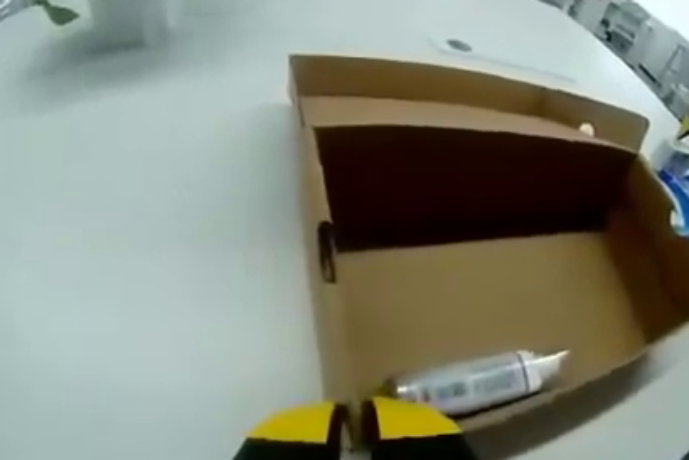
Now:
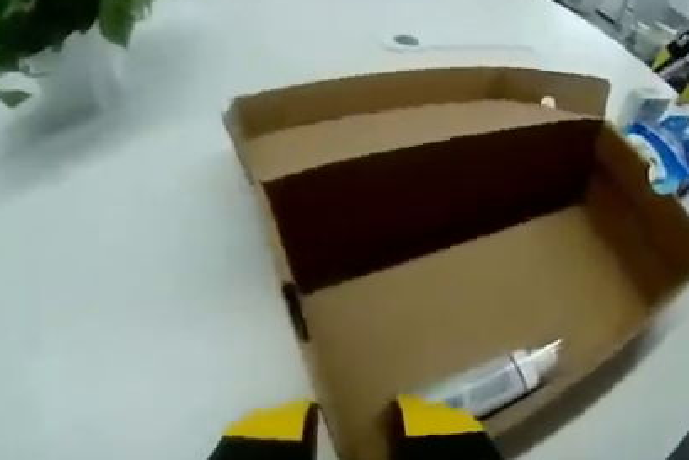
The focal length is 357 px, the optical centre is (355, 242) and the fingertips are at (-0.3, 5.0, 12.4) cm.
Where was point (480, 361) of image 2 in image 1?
[486, 355]
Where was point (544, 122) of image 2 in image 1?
[585, 141]
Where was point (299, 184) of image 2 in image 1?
[349, 138]
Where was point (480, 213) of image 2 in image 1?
[509, 215]
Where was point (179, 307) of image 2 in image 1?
[199, 246]
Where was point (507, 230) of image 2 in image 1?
[530, 238]
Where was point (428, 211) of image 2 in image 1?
[462, 200]
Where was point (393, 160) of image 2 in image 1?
[442, 139]
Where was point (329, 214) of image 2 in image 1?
[372, 177]
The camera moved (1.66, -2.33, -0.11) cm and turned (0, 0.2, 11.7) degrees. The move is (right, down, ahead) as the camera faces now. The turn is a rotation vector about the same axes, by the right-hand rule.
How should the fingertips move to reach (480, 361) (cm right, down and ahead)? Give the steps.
Match in image 1: (486, 355)
Lens distortion: too large to triangulate
Depth ≈ 21.7 cm
Right of the camera ≈ 8.3 cm
Down from the camera ≈ 7.8 cm
From the fingertips = (right, down, depth) - fingertips = (8.3, 7.8, 21.7) - (-0.3, 5.0, 12.4) = (8.6, 2.8, 9.3) cm
Between the fingers? no
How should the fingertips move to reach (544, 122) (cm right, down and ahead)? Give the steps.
Match in image 1: (585, 141)
Lens distortion: too large to triangulate
Depth ≈ 22.8 cm
Right of the camera ≈ 14.1 cm
Down from the camera ≈ -9.0 cm
From the fingertips = (right, down, depth) - fingertips = (14.1, -9.0, 22.8) - (-0.3, 5.0, 12.4) = (14.4, -14.0, 10.4) cm
Between the fingers? no
